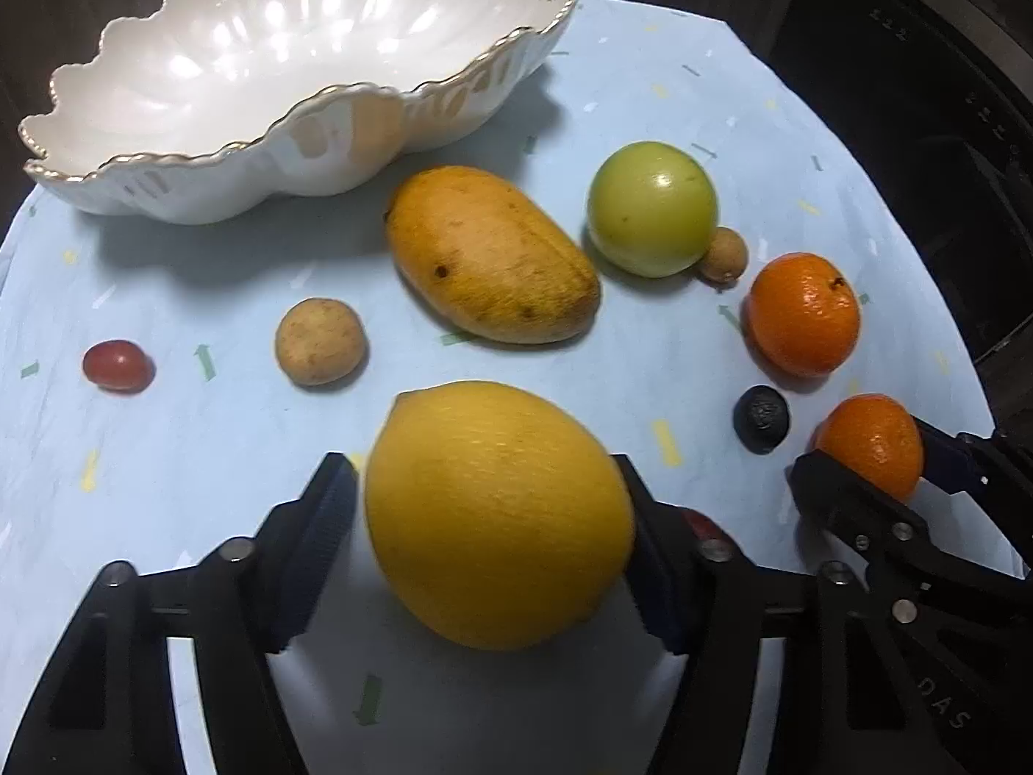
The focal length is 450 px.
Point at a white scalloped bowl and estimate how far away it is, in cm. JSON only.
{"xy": [290, 76], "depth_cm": 22.0}
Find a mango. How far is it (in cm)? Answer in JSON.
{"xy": [470, 242], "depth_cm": 12.5}
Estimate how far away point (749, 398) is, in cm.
12.8
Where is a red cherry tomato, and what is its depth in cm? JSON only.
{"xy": [115, 365], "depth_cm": 11.9}
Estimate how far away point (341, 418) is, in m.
0.130
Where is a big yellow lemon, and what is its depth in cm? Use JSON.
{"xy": [499, 514], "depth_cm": 7.3}
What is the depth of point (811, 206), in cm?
18.8
